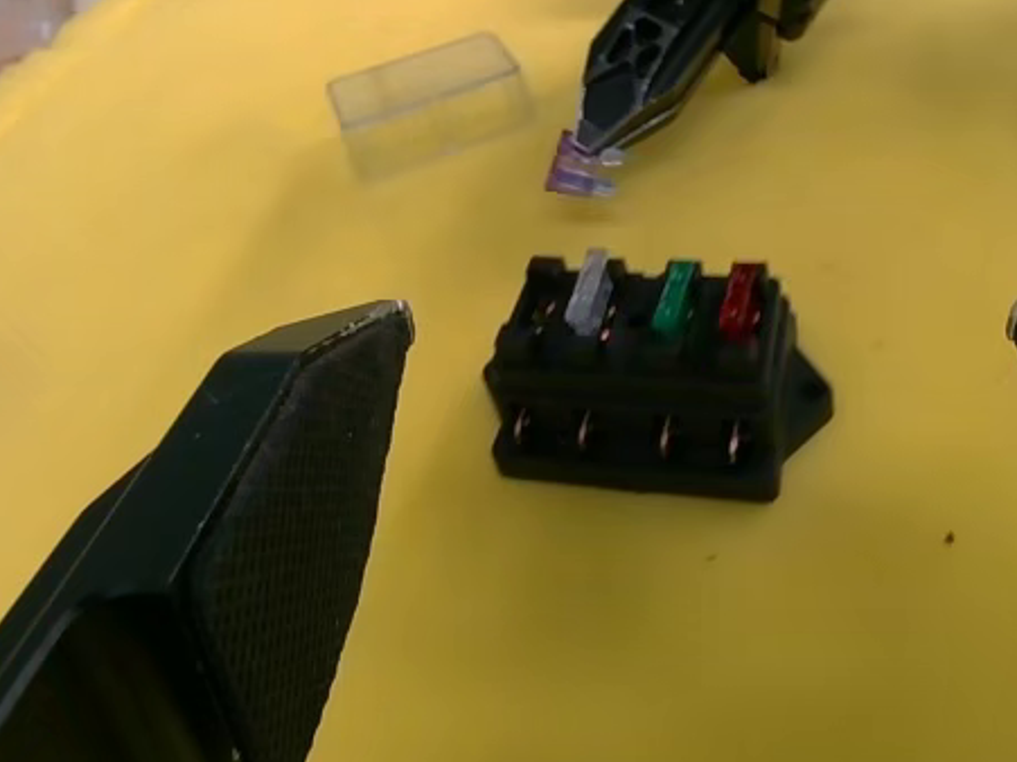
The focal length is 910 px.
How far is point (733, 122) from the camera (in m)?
0.295
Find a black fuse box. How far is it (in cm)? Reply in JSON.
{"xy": [670, 388], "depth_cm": 18.2}
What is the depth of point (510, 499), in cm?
20.2
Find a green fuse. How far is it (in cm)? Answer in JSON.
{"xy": [670, 314], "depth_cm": 18.8}
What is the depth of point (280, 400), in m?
0.071
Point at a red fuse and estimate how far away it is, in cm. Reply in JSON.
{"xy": [743, 296], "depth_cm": 18.6}
